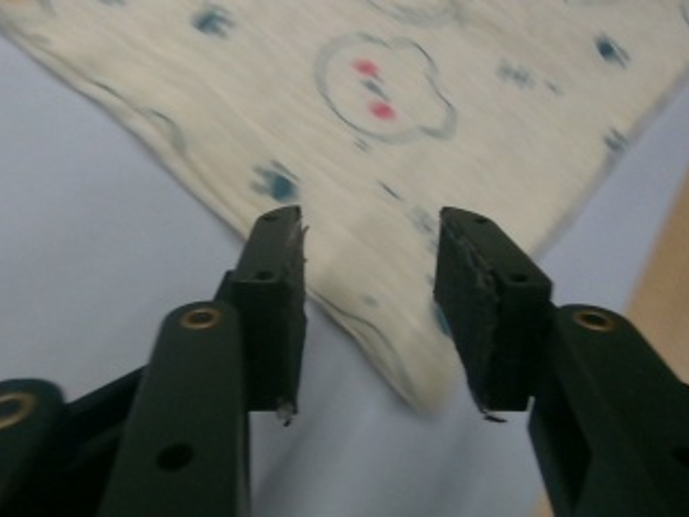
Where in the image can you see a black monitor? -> I can't find the black monitor in this picture.
